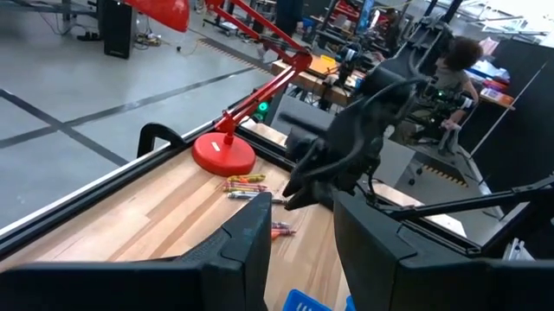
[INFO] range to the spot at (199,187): 56.0 centimeters
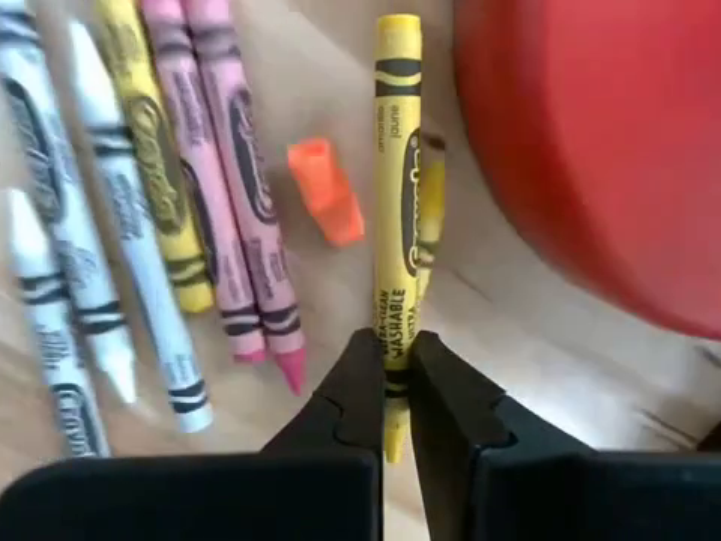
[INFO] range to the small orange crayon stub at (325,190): 10.7 centimeters
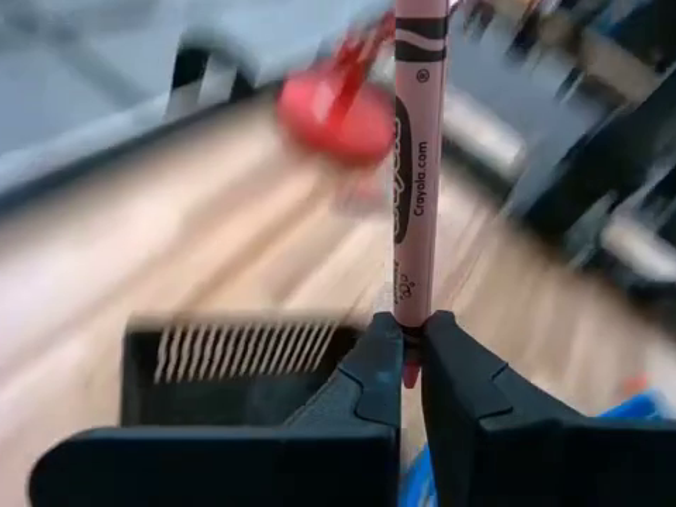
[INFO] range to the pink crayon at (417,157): 7.8 centimeters
